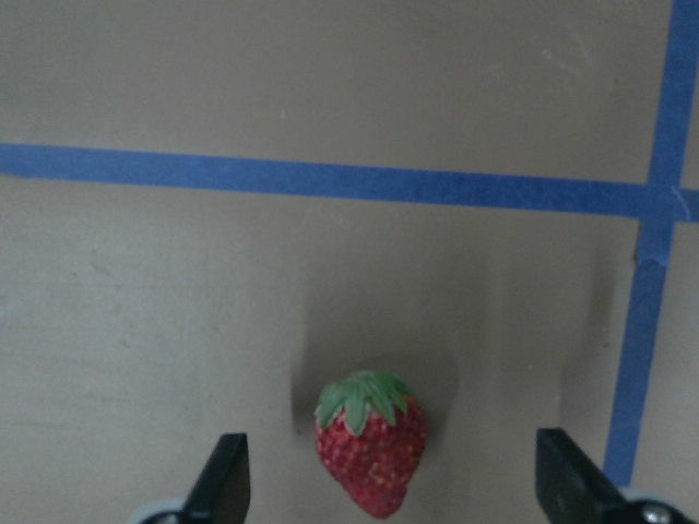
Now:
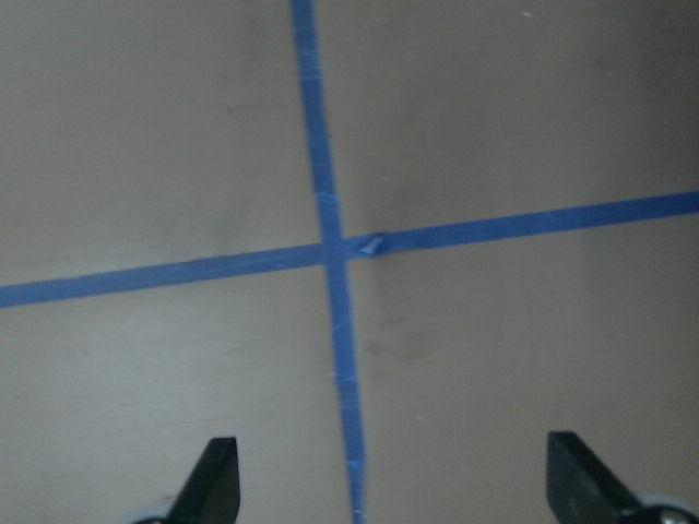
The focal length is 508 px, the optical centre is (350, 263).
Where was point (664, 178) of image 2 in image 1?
[372, 140]
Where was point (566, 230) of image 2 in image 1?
[220, 189]
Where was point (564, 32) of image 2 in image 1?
out of view
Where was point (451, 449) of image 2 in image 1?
[29, 469]
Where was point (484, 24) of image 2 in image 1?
out of view
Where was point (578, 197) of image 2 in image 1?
[242, 142]
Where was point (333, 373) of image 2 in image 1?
out of view
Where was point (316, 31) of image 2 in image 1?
out of view
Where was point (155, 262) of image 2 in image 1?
out of view
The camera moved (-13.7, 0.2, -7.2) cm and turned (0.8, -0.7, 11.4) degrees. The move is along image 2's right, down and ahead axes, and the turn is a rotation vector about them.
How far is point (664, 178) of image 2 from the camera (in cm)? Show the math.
Same point in image 1: (372, 140)
Lens distortion: small
Corrected for the turn = (372, 140) rotated by (-0.8, 0.7, -11.4) degrees = (354, 145)
Shift in x = 354 - 664 = -310 px
Pixels from centre = 354 - 350 = 4 px
Depth = (focal length · move right - pixels from centre · move ahead) / shift = (508 · (-13.7) - 4 · (-7.2)) / (-310) = (-6959.6 - (-28.8)) / (-310) = -6930.8 / (-310) = 22.4 cm
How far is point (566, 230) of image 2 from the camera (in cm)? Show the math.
Same point in image 1: (220, 189)
Lens distortion: small
Corrected for the turn = (220, 189) rotated by (-0.8, 0.7, -11.4) degrees = (215, 223)
Shift in x = 215 - 566 = -351 px
Pixels from centre = 215 - 350 = -135 px
Depth = (focal length · move right - pixels from centre · move ahead) / shift = (508 · (-13.7) - (-135) · (-7.2)) / (-351) = (-6959.6 - 972) / (-351) = -7931.6 / (-351) = 22.6 cm
